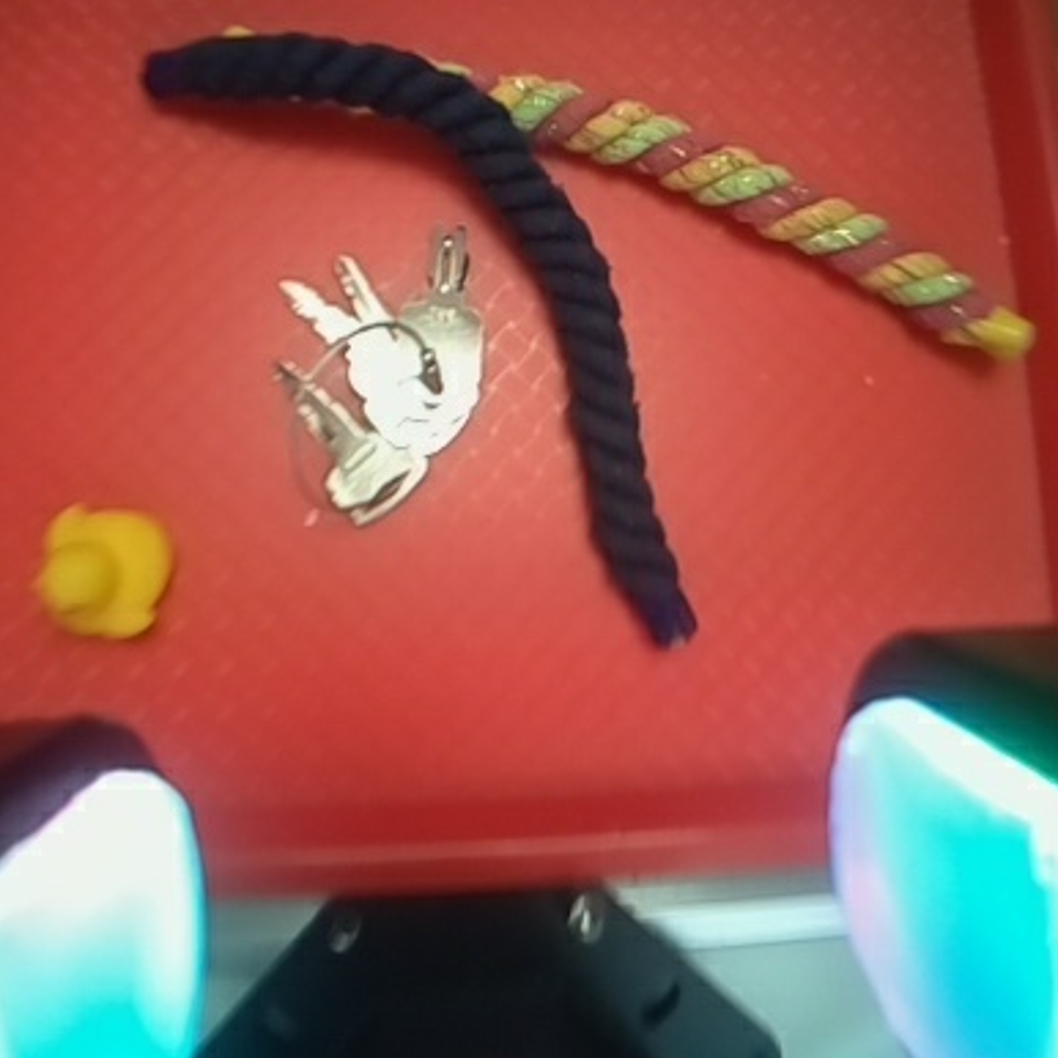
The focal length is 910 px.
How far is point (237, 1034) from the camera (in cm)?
20.9
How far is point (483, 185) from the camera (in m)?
0.240
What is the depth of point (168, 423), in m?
0.236
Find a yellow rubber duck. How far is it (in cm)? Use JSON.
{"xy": [108, 560], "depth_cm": 21.6}
